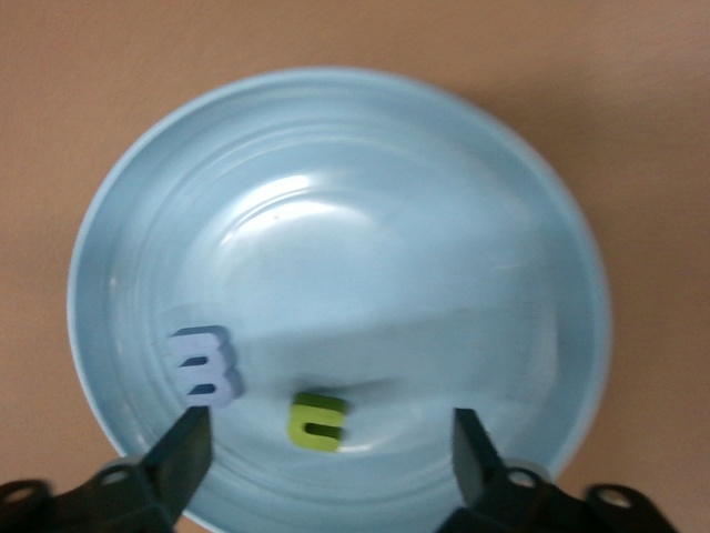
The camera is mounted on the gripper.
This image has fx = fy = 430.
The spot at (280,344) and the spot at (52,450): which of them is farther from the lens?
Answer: The spot at (52,450).
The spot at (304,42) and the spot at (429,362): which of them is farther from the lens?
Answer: The spot at (429,362).
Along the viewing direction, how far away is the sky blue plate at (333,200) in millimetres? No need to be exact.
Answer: 165 mm.
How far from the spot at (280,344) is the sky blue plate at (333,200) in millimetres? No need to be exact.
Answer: 65 mm.
